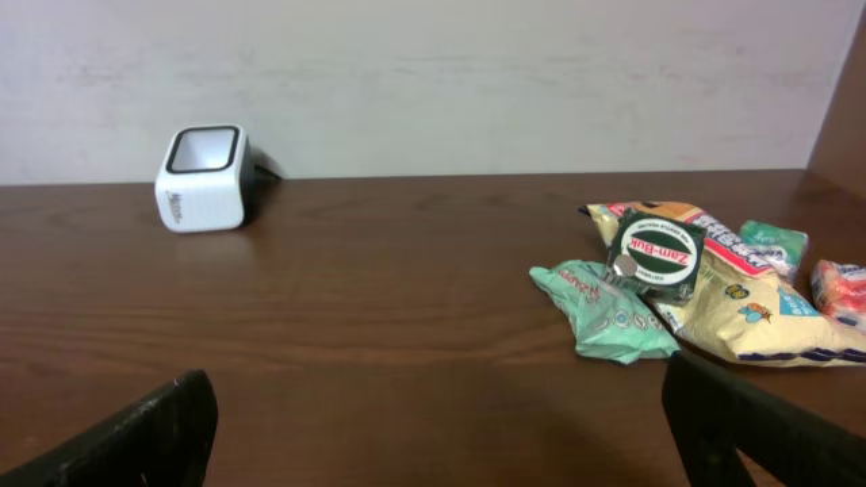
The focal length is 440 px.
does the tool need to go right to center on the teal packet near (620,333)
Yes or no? yes
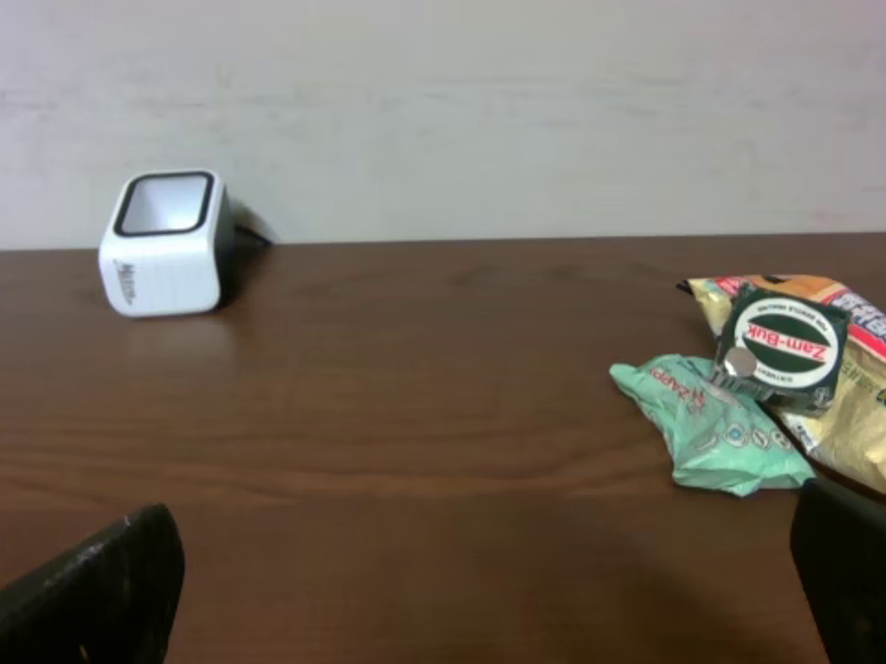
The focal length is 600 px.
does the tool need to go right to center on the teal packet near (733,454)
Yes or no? yes
